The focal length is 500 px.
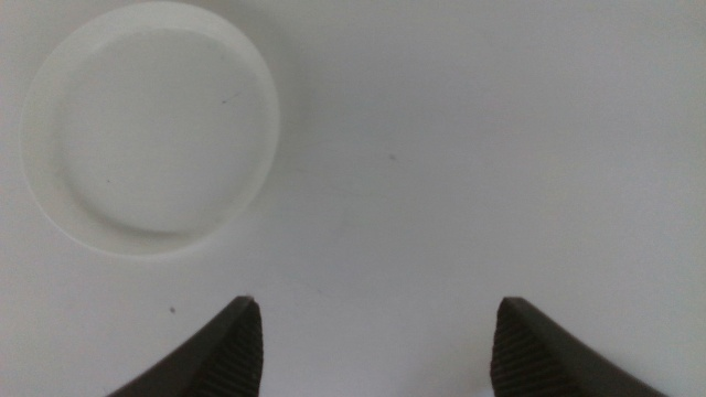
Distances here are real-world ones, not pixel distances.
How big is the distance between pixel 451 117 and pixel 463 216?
72mm

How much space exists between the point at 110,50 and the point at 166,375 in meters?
0.372

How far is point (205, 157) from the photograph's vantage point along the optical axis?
0.364 m

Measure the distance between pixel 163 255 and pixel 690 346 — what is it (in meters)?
0.348

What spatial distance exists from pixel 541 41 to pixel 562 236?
0.461 ft

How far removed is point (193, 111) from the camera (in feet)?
1.220

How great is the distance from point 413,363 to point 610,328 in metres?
0.126

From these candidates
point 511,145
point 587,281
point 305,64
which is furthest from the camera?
point 305,64

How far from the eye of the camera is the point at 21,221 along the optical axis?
366mm

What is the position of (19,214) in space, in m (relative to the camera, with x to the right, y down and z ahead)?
(-0.240, 0.010, 0.368)

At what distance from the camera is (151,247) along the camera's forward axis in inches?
13.95

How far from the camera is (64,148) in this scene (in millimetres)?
375

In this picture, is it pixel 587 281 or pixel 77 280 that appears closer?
pixel 587 281

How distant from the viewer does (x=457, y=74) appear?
14.14 inches

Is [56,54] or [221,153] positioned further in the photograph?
[56,54]

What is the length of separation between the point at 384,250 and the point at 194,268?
133 mm

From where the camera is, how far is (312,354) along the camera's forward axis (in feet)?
1.084

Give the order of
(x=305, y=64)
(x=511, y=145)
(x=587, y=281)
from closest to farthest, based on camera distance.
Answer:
(x=587, y=281) < (x=511, y=145) < (x=305, y=64)

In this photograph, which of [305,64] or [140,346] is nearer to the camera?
[140,346]

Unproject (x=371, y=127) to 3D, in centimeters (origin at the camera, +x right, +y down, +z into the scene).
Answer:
(1.8, -5.3, 35.7)

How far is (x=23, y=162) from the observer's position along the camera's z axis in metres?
0.375

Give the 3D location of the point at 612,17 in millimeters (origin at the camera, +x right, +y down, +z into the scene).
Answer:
(191, -131, 357)

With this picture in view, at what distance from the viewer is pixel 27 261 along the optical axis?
358 millimetres
